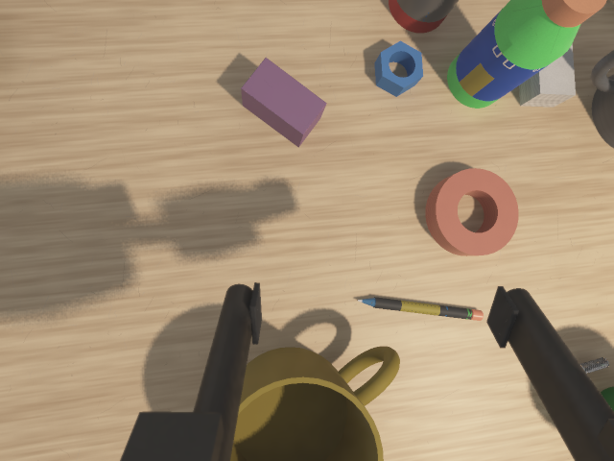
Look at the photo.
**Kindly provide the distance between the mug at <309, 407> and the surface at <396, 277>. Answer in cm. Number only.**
11.4

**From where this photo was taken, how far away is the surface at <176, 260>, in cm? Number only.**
29.3

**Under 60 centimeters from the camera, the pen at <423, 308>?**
Yes.

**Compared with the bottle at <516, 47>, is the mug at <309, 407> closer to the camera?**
No.

